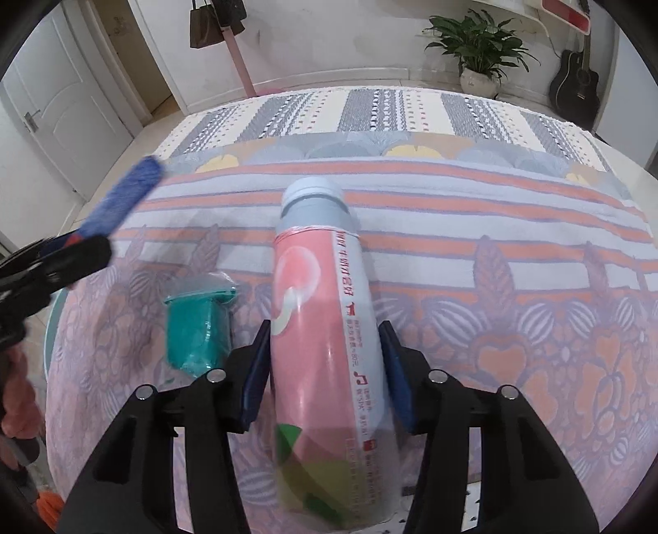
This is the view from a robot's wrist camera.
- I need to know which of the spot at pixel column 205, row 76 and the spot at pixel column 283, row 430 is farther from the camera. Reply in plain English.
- That's the spot at pixel column 205, row 76.
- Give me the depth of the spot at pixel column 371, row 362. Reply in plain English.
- 92 millimeters, roughly.
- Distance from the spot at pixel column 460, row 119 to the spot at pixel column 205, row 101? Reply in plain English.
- Roughly 1818 millimeters in a straight line.
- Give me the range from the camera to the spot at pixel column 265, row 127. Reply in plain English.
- That's 270 millimeters.
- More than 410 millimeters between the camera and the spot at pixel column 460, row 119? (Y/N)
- N
